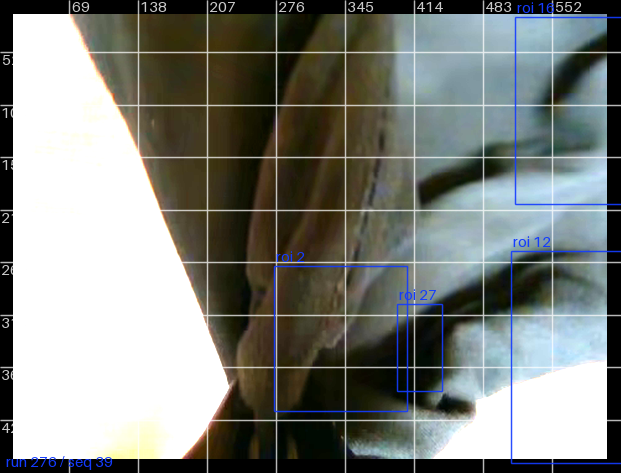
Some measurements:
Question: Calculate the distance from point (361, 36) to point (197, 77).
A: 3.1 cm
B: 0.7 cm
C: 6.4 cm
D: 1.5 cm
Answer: C

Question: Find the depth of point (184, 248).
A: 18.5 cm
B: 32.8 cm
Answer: A

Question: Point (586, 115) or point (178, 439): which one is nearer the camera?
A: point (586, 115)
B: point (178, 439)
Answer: A

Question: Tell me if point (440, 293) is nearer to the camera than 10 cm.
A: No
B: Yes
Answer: A

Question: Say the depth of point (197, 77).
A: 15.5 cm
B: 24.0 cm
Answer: A

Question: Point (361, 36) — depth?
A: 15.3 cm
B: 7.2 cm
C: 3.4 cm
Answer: A

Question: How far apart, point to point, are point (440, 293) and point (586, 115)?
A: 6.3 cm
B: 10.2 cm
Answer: B

